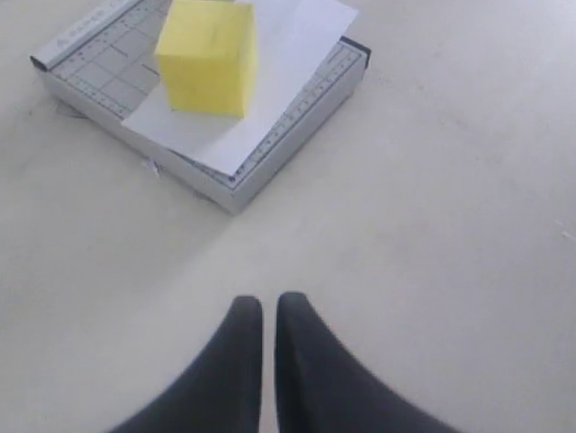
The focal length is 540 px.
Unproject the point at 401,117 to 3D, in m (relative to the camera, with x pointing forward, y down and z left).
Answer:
(0.439, -0.080, -0.091)

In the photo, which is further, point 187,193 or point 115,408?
point 187,193

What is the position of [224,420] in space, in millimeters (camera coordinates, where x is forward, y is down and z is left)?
(67, 25, 8)

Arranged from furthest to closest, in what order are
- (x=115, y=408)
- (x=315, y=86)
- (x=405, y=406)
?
(x=315, y=86) → (x=115, y=408) → (x=405, y=406)

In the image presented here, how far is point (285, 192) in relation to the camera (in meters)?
0.407

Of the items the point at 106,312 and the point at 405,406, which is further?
the point at 106,312

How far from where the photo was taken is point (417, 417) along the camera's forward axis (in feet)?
0.225

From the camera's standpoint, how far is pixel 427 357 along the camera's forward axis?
13.54 inches

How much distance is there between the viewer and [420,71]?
18.12 inches

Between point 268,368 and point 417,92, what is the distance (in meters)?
0.379

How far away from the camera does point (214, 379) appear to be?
7.9cm

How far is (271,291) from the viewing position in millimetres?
369

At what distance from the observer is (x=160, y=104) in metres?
0.407

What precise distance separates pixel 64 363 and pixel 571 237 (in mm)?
351

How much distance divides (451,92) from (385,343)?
219 millimetres

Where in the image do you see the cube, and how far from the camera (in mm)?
[207, 54], 353 mm

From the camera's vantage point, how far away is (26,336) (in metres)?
0.362

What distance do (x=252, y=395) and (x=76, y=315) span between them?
0.328 meters
